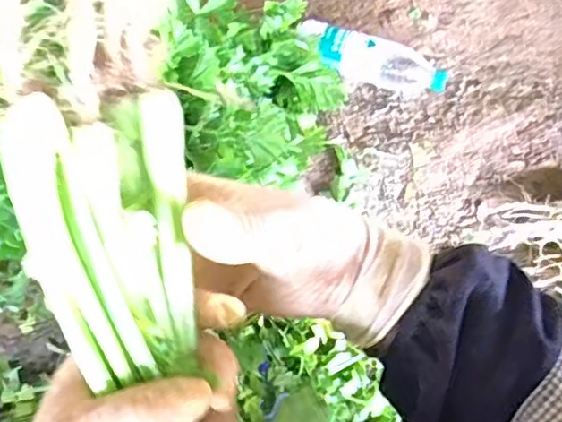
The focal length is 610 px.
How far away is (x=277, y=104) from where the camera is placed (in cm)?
87.0

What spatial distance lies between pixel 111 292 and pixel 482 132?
0.743 metres

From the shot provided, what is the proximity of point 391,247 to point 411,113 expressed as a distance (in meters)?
0.633

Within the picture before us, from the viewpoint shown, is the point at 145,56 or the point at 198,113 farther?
the point at 198,113

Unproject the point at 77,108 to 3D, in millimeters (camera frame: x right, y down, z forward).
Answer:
(-75, -37, 232)

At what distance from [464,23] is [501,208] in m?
0.359

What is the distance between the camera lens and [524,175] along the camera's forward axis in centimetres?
85.1

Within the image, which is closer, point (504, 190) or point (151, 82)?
point (151, 82)

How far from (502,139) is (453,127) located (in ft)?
0.235

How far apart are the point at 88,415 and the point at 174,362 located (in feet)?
0.138

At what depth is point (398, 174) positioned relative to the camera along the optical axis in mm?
855

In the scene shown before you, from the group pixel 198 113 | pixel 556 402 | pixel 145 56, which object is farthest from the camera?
pixel 198 113

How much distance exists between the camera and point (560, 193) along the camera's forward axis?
85.8 centimetres

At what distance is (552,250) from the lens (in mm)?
796

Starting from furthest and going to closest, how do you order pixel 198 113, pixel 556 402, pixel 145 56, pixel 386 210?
pixel 386 210, pixel 198 113, pixel 556 402, pixel 145 56

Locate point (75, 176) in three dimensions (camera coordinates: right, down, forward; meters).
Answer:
(-0.077, -0.013, 0.233)

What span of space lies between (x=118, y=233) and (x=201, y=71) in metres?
0.445

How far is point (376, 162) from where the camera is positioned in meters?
0.859

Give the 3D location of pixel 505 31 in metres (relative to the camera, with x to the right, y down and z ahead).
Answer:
(0.369, -0.292, 1.013)

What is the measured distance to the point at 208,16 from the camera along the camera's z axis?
73.0 centimetres

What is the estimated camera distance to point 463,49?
0.989m

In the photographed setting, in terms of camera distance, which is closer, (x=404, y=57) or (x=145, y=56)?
(x=145, y=56)

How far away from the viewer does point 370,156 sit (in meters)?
0.864
